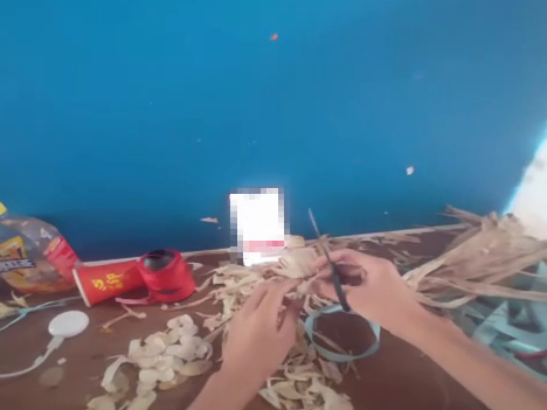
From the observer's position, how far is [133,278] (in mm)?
517

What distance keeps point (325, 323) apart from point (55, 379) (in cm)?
33.6

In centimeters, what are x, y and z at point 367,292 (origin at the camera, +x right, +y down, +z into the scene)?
(9.0, 11.5, 36.2)

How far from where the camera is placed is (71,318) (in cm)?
47.1

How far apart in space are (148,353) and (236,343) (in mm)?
131

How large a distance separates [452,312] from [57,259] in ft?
1.778

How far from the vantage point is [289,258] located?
0.545 metres

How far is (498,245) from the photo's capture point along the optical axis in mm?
482

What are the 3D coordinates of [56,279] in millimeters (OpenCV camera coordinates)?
(-329, 150, 520)

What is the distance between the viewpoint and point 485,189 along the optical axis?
0.598 metres

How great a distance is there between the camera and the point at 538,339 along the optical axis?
40.8 cm

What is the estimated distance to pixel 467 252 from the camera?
1.496 feet

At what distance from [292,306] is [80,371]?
0.909 feet

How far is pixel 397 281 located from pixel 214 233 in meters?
0.316

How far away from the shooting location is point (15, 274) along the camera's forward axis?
1.623 feet

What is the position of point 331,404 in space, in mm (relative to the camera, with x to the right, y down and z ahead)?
(57, 265, 354)

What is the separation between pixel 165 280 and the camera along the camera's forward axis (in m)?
0.480
